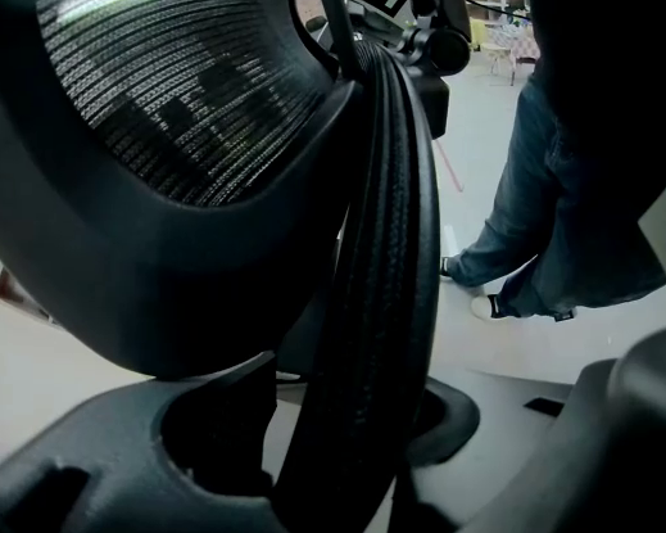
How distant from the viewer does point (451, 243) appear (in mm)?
1039

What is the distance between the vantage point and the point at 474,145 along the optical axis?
124.0 cm

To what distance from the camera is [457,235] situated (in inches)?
41.07

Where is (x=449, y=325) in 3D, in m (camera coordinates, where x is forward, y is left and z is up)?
(0.859, -0.568, -0.289)

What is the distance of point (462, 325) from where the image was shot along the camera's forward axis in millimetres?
833

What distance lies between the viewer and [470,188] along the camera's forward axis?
3.702ft

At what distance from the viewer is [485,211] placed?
103.2 cm

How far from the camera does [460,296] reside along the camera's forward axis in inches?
35.69

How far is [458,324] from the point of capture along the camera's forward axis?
0.84m

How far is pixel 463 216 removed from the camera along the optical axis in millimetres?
1072
